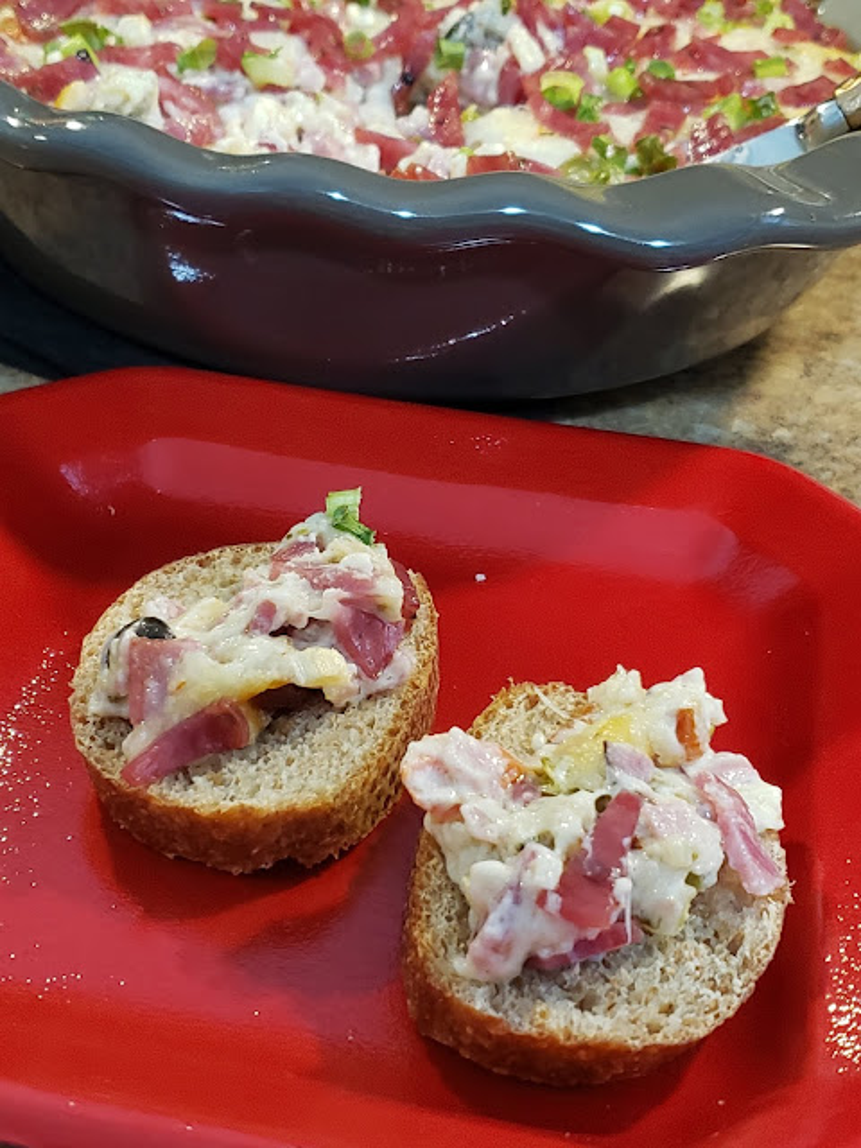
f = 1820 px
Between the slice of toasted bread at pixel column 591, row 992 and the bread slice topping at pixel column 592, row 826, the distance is 1 inch.
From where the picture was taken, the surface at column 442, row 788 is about 12 inches away.
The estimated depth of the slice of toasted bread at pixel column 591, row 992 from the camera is 12 inches.
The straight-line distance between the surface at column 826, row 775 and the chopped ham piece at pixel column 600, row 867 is 3 inches.
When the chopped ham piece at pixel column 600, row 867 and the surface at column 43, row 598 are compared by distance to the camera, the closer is the chopped ham piece at pixel column 600, row 867.
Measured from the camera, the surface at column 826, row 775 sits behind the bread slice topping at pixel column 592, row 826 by 2 inches.
